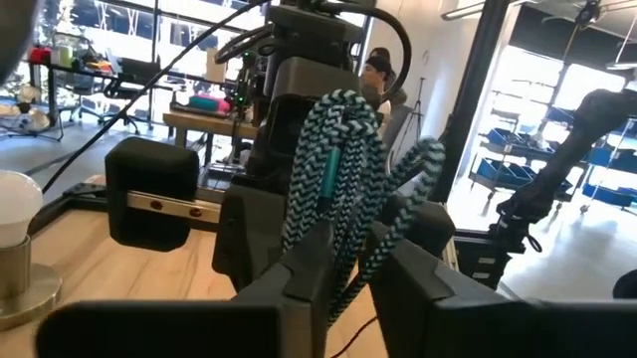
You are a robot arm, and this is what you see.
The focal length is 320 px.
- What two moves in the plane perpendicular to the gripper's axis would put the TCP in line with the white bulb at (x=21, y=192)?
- left by 31.1 centimetres and down by 6.4 centimetres
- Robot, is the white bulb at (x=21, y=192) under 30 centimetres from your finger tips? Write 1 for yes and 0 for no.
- 0
